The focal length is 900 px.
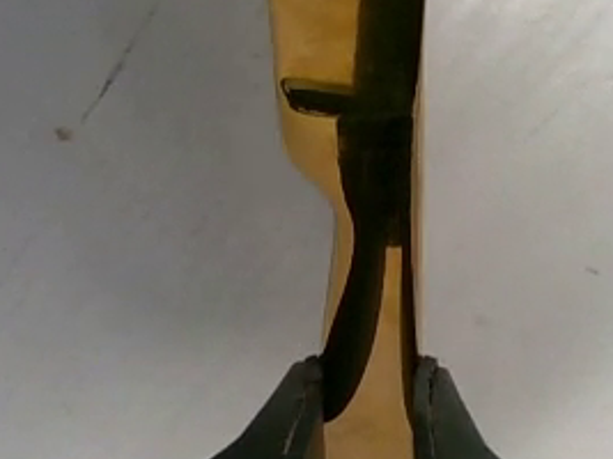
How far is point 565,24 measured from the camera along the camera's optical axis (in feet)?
0.477

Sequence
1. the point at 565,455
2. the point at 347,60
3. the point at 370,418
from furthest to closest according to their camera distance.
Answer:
the point at 565,455 > the point at 370,418 > the point at 347,60

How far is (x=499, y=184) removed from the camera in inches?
6.30

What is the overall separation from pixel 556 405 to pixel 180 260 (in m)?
0.083

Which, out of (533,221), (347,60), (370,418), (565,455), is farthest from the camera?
(565,455)

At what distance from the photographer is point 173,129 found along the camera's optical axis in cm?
15.8

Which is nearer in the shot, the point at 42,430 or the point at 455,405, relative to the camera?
the point at 455,405

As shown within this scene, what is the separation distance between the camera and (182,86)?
0.508 ft

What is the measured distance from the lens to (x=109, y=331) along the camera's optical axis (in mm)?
180

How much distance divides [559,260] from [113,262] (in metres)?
0.083

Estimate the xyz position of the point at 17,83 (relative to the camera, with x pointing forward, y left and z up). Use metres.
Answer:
(0.156, 0.047, 0.024)

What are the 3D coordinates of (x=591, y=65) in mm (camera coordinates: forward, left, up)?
(148, -48, 28)

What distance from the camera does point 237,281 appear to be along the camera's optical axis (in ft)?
0.566

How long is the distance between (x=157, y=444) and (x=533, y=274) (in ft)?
0.287

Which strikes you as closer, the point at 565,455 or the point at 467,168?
the point at 467,168

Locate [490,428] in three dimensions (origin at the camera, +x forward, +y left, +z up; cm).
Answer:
(18.8, -3.9, -4.3)

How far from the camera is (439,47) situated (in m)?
0.149

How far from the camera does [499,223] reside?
0.164 meters

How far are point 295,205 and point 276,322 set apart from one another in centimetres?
2.6

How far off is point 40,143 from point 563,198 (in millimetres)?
92

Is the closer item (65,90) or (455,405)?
(455,405)

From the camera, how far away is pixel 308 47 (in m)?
0.121

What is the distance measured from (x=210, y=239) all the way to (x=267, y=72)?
0.034 meters
